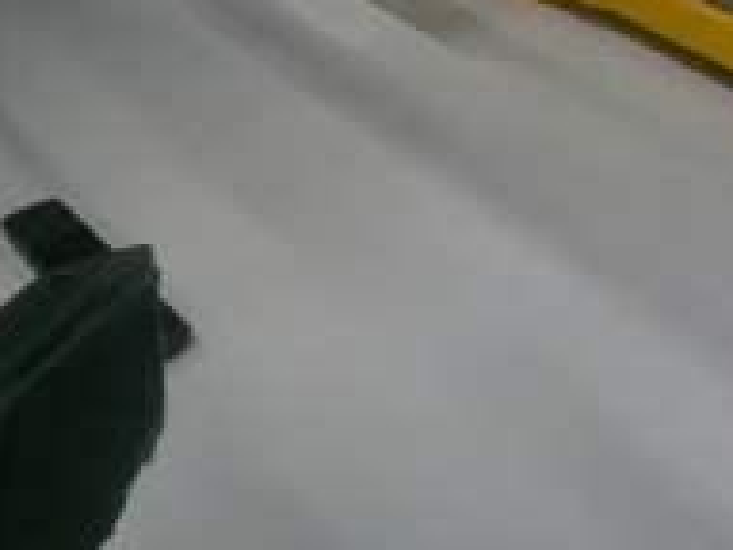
> Does the stick seen at (59, 234) lie beyond 10 centimetres of the camera? Format: JSON
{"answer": true}
> From the camera, how far is the spot at (658, 17), in cm? Format: JSON
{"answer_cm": 30.9}
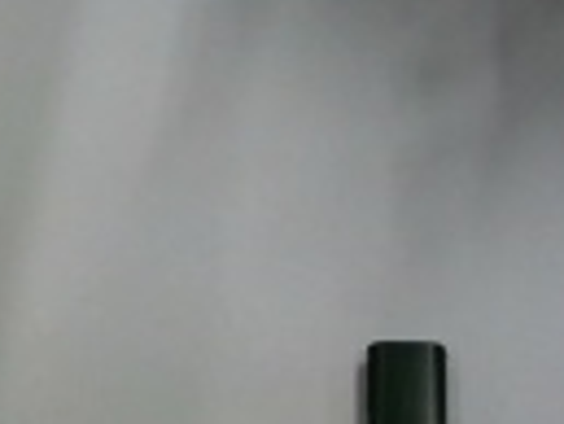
> Does the spot at (242, 290) lie beyond 30 centimetres of the camera? Format: JSON
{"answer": false}
> From the camera, how far is the spot at (325, 356), in cm? Format: JSON
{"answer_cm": 23.5}
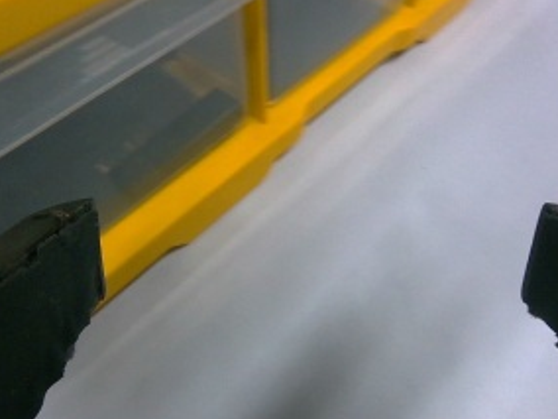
> Does the spot at (513, 148) lie beyond 15 centimetres of the camera? Format: JSON
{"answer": true}
> From the camera, how far is the spot at (203, 219), in cm? Format: JSON
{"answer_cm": 18.0}
